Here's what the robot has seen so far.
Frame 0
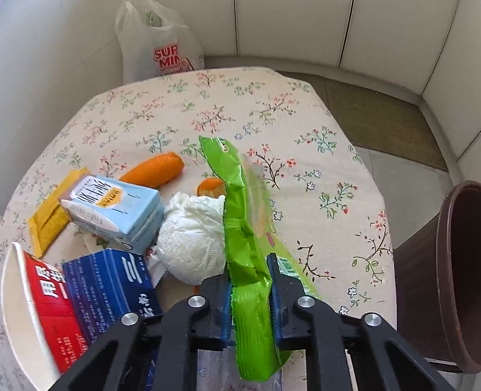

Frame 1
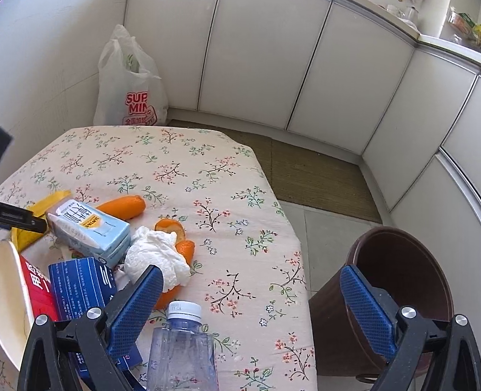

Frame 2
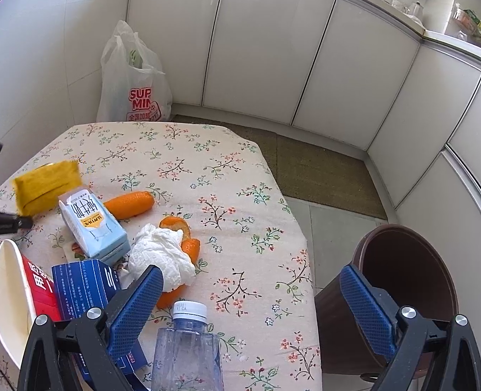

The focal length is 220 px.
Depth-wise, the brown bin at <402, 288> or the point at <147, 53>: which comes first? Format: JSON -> {"result": "brown bin at <402, 288>"}
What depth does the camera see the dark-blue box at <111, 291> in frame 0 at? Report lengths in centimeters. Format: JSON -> {"result_cm": 12.0}
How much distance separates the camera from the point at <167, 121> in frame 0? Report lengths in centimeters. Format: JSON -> {"result_cm": 28.5}
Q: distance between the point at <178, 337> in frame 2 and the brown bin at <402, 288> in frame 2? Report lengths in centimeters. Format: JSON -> {"result_cm": 44.1}
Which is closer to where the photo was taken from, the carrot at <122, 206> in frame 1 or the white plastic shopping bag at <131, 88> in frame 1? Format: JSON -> {"result": "carrot"}
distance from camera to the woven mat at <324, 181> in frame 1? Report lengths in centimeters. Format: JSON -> {"result_cm": 87.4}
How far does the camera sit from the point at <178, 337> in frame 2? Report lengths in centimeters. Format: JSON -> {"result_cm": 14.6}
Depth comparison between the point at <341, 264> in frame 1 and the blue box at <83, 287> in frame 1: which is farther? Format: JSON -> {"result": "point at <341, 264> in frame 1"}
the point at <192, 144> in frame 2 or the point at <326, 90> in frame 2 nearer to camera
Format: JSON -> {"result": "point at <192, 144> in frame 2"}
